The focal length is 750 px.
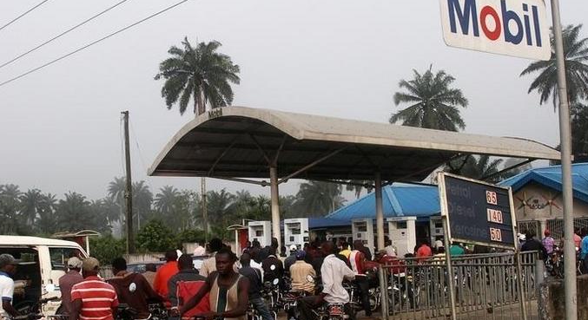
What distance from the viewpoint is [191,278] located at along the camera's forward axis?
31.1 feet

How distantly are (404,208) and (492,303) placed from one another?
76.9ft

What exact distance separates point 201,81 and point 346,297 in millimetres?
47597

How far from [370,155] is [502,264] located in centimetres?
1084

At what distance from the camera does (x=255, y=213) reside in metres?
49.2

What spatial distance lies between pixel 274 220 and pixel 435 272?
7.58 meters

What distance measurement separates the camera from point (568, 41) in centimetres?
5979

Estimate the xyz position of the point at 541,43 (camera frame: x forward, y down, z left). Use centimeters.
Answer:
(916, -141, -301)

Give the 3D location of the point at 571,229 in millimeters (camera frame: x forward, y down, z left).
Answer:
(9481, 878, -3499)

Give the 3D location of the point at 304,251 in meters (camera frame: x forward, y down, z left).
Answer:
(16.82, 2.07, -0.23)

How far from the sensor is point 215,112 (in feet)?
54.5

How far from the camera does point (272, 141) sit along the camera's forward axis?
63.5 feet

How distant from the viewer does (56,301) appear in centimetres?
1308

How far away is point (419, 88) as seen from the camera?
199 feet

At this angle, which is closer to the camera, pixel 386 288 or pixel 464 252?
pixel 386 288

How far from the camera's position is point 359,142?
16.2 metres

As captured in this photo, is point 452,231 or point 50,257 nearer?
point 452,231

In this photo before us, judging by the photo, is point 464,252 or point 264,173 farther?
point 264,173

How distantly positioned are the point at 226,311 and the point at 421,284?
6105mm

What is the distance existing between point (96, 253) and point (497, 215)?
3664 cm

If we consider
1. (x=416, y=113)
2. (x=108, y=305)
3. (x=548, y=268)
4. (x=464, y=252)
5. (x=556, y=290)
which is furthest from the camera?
(x=416, y=113)

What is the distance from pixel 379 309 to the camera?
49.8 ft

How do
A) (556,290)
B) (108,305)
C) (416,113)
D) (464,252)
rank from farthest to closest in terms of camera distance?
(416,113)
(464,252)
(556,290)
(108,305)
